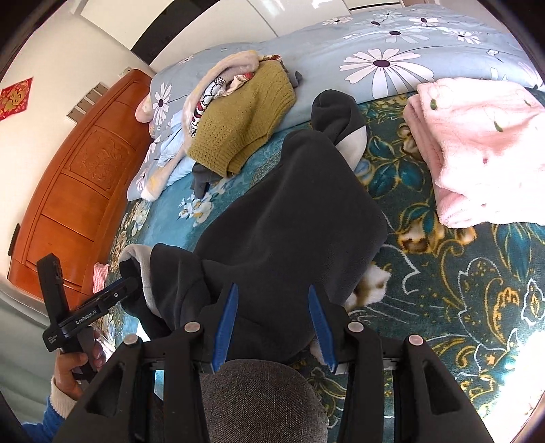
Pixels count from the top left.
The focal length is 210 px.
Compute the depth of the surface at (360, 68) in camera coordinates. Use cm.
31.0
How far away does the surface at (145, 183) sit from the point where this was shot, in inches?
29.0
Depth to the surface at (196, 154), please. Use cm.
45.2
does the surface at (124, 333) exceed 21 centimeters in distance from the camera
Yep
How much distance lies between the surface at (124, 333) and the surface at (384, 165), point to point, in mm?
809
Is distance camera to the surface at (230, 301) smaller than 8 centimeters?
Nope
